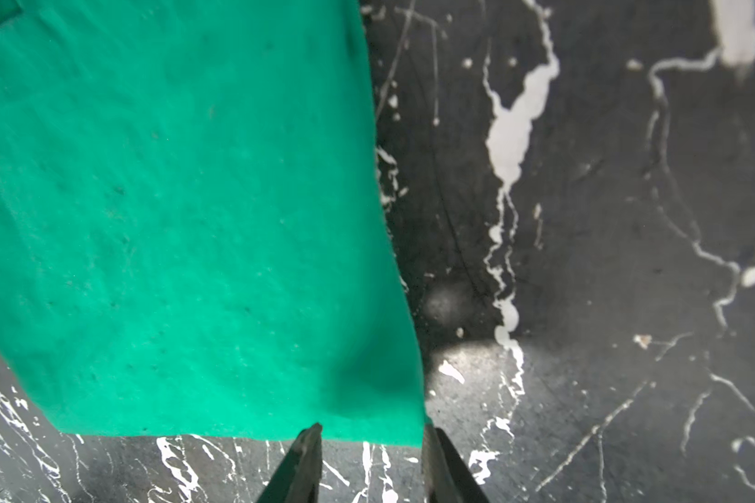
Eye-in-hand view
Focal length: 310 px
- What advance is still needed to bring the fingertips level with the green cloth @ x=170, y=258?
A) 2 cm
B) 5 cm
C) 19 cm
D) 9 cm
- B)
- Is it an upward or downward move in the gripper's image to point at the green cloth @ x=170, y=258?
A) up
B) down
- A)
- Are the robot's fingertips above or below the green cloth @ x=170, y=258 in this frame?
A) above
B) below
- B)
